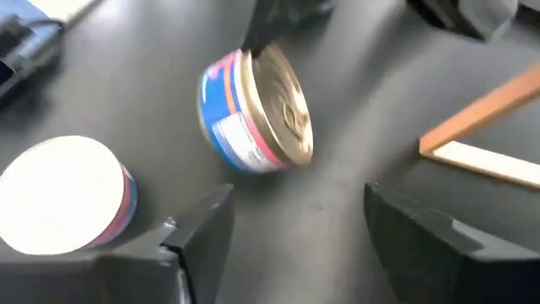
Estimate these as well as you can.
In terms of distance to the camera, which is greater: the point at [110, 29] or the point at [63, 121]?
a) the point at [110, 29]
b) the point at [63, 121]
a
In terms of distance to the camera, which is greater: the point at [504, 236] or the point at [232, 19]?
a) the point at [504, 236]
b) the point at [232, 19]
b
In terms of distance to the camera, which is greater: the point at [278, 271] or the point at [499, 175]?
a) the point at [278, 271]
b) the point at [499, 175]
b
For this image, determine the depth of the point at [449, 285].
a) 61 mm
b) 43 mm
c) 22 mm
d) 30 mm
a
